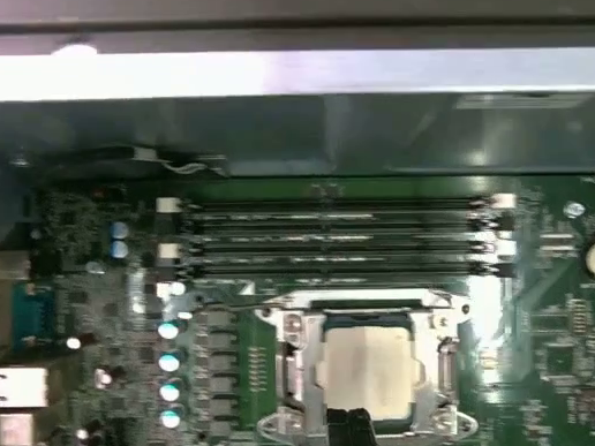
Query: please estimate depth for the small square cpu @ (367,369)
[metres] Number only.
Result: 0.204
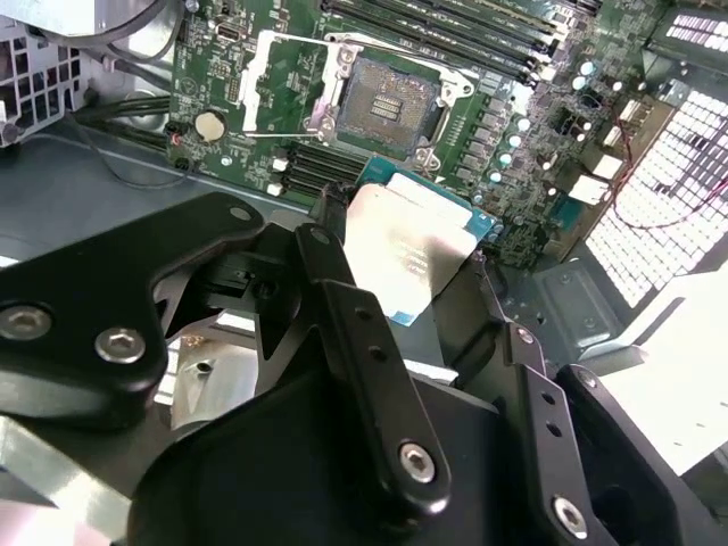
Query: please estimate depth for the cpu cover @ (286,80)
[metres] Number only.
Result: 0.299
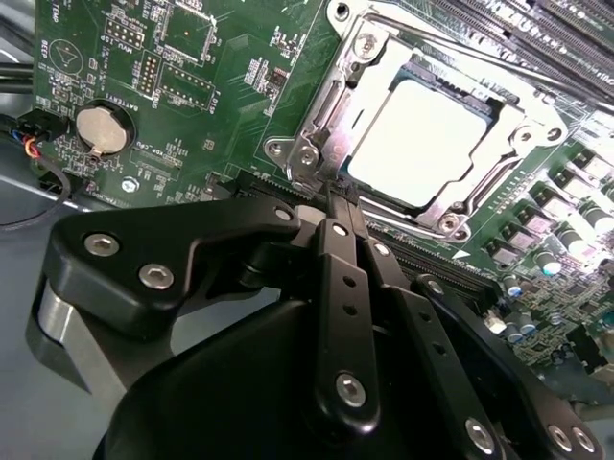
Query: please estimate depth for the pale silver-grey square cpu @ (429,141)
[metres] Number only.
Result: 0.142
